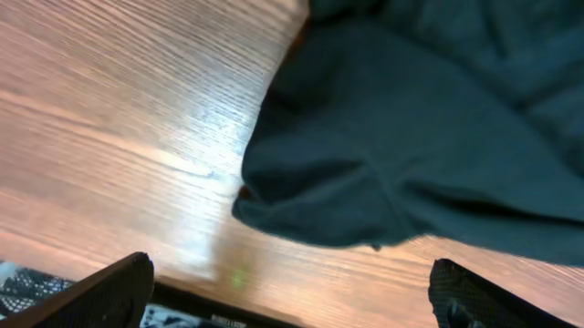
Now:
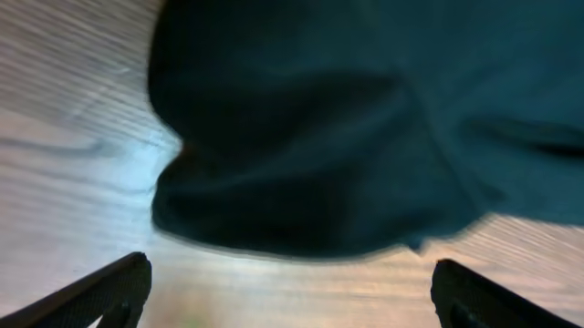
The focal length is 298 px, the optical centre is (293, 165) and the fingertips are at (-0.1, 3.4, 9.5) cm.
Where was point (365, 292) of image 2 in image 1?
[350, 267]
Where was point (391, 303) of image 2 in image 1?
[368, 278]
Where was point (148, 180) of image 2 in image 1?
[232, 191]
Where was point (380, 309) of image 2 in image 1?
[360, 280]
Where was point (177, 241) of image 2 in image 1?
[242, 222]
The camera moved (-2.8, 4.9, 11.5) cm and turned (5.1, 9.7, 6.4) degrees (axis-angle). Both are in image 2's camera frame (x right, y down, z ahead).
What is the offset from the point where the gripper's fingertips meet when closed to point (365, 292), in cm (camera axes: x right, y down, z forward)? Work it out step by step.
Match in image 1: (350, 267)
Lens distortion: small
Corrected for the turn = (350, 267) rotated by (-5.1, -9.7, -6.4) degrees = (313, 291)
Shift in x = 313 - 365 = -52 px
Pixels from centre = 313 - 293 = 20 px
Depth = (focal length · move right - pixels from centre · move ahead) / shift = (298 · (-2.8) - 20 · 11.5) / (-52) = (-834.4 - 230) / (-52) = -1064.4 / (-52) = 20.5 cm
Right of the camera = (x - centre x) · depth / focal length = (365 - 293) · 20.5 / 298 = 5.0 cm
Down from the camera = (y - centre y) · depth / focal length = (292 - 165) · 20.5 / 298 = 8.7 cm
Offset = (right, down, depth) - fingertips = (5.0, 8.7, 20.5) - (-0.1, 3.4, 9.5) = (5.1, 5.3, 11.0) cm
Is that point where the fingertips would close? no
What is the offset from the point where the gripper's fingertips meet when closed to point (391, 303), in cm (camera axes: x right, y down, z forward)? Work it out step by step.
Match in image 1: (368, 278)
Lens distortion: small
Corrected for the turn = (368, 278) rotated by (-5.1, -9.7, -6.4) degrees = (331, 299)
Shift in x = 331 - 391 = -60 px
Pixels from centre = 331 - 293 = 38 px
Depth = (focal length · move right - pixels from centre · move ahead) / shift = (298 · (-2.8) - 38 · 11.5) / (-60) = (-834.4 - 437) / (-60) = -1271.4 / (-60) = 21.2 cm
Right of the camera ≈ 7.0 cm
Down from the camera ≈ 10.0 cm
Offset = (right, down, depth) - fingertips = (7.0, 10.0, 21.2) - (-0.1, 3.4, 9.5) = (7.1, 6.6, 11.7) cm
Is that point where the fingertips would close? no
